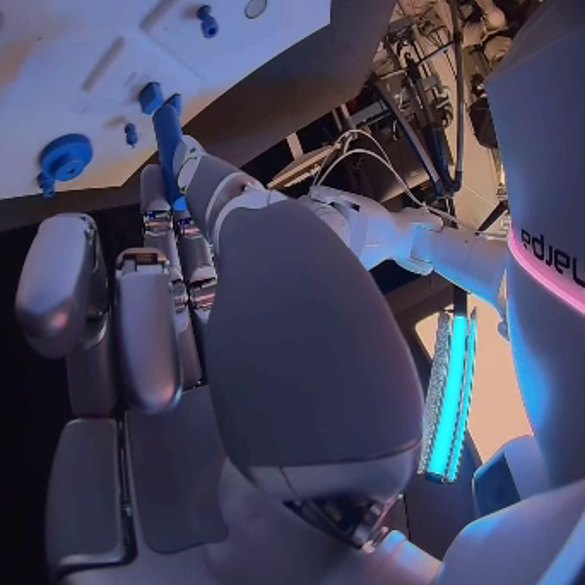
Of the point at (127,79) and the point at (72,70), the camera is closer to the point at (72,70).
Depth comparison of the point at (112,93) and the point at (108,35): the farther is the point at (112,93).
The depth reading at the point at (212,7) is 11.2 cm.
